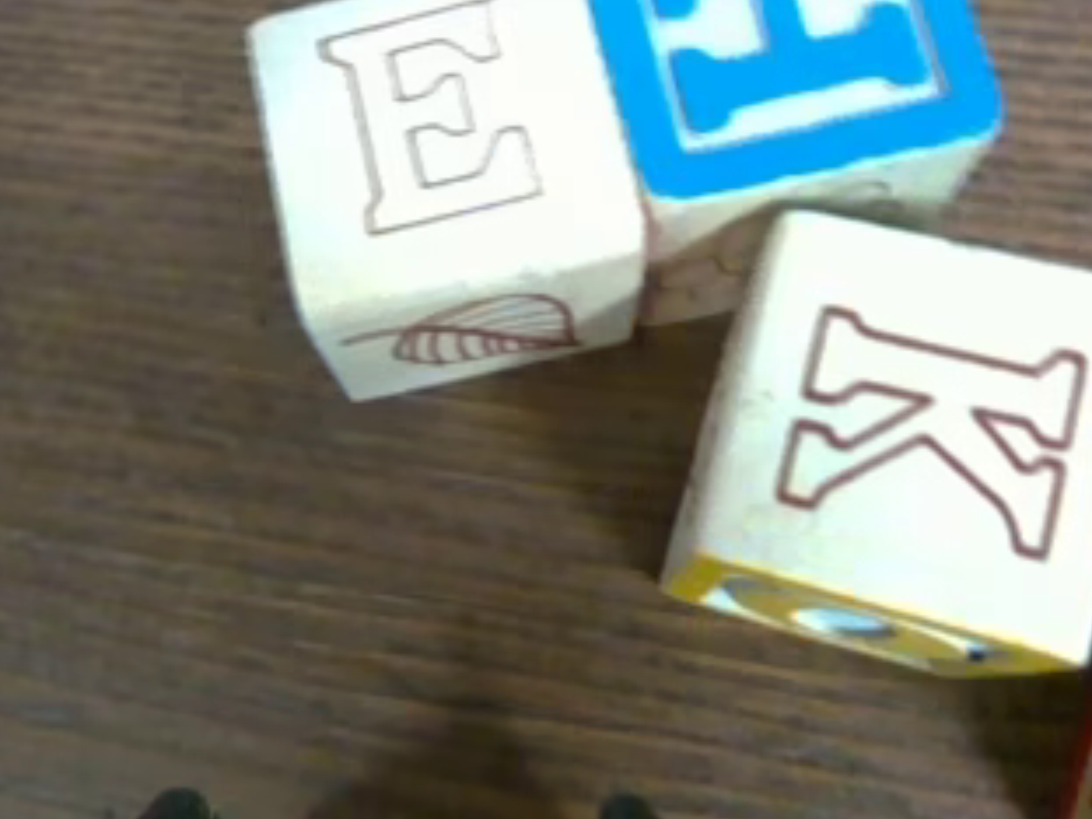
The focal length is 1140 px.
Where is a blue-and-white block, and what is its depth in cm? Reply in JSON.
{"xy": [782, 8], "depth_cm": 9.9}
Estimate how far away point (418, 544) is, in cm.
12.4
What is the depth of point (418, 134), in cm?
10.1
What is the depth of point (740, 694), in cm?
11.5
